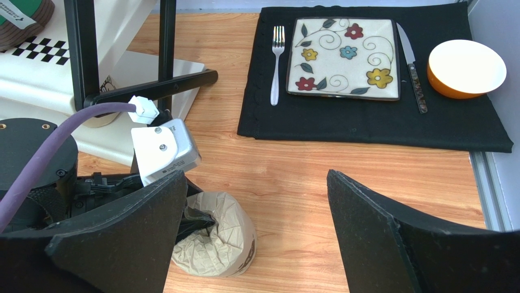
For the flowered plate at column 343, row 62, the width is 212 mm.
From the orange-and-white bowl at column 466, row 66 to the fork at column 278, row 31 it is 367 mm.
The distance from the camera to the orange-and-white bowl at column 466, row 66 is 461 mm.
